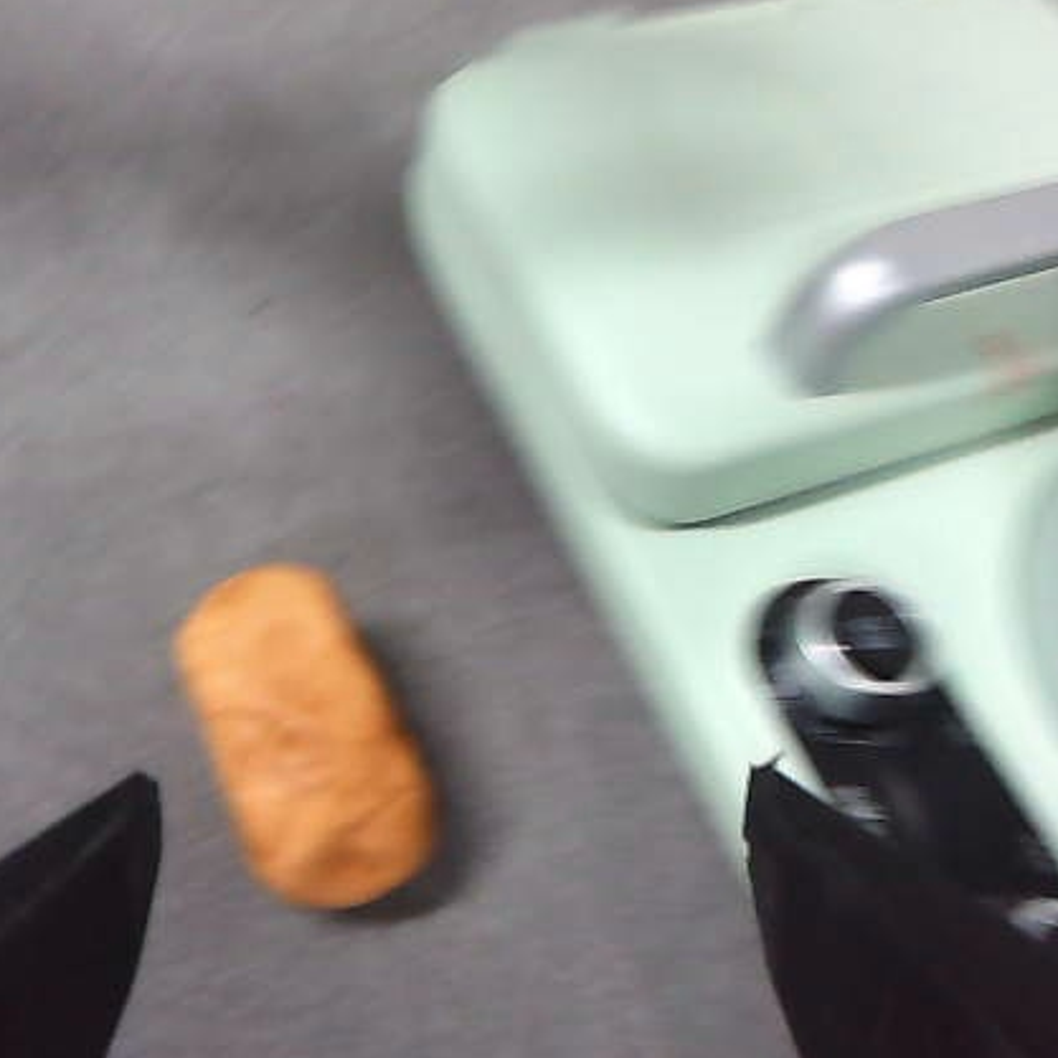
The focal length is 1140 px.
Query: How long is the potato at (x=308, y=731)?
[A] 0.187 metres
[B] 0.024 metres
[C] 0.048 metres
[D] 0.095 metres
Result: [D] 0.095 metres
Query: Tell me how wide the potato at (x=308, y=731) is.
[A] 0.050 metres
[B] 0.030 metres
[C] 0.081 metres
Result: [A] 0.050 metres
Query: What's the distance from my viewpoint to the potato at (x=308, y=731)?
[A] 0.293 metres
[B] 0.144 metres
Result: [A] 0.293 metres
